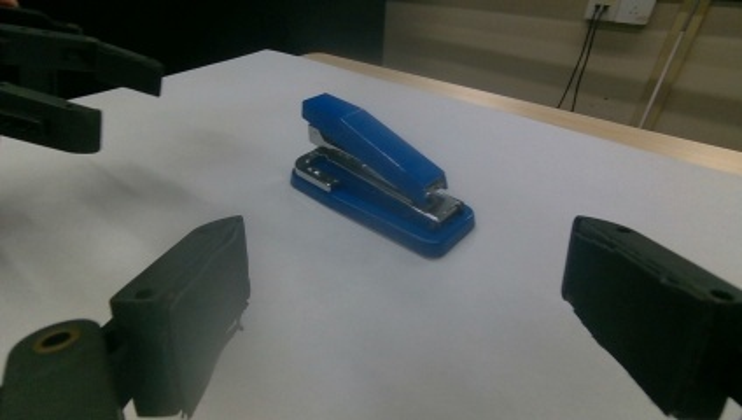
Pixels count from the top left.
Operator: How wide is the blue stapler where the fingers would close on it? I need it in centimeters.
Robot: About 6 cm
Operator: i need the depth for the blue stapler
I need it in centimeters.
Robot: About 25 cm
